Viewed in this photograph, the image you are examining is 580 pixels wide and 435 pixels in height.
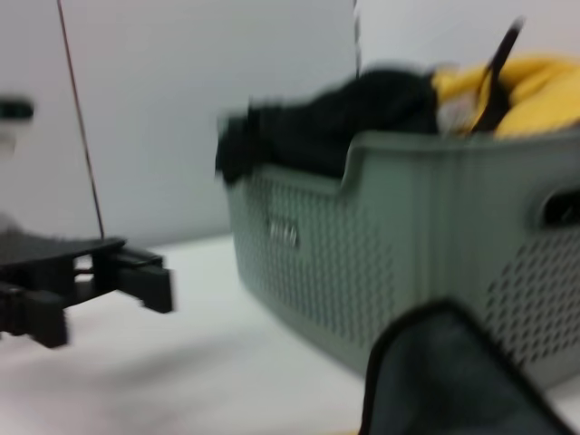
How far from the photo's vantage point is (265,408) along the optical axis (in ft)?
1.289

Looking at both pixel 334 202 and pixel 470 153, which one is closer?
pixel 470 153

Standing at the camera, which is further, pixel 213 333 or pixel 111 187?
pixel 111 187

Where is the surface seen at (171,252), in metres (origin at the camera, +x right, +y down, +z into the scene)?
(-0.170, 0.045, 0.751)

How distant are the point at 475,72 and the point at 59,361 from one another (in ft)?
1.339

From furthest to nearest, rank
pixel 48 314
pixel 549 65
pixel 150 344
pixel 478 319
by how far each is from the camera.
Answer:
pixel 150 344
pixel 549 65
pixel 478 319
pixel 48 314

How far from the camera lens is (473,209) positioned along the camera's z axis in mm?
312

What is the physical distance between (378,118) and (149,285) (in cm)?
25.7

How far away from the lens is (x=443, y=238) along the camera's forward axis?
32.0cm

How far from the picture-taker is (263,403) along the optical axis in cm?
39.8

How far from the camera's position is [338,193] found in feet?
1.219

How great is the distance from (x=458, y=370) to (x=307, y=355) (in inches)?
5.88

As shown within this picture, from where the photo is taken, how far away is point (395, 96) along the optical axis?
19.99 inches

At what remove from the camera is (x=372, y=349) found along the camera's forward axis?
1.273 ft

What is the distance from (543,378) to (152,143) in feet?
1.849

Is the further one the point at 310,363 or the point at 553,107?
the point at 310,363

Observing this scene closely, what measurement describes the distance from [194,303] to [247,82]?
0.349 meters

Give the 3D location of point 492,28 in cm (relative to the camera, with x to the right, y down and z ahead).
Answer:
(21.3, -20.8, 60.3)

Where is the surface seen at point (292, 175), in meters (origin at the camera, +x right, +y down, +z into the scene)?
(-0.003, -0.033, 0.415)

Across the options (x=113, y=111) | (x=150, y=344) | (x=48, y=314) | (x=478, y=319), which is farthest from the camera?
(x=113, y=111)

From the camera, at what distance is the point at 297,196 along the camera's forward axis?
41.9 centimetres

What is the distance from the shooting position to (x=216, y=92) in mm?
768

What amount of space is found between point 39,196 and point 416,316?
1.835 ft
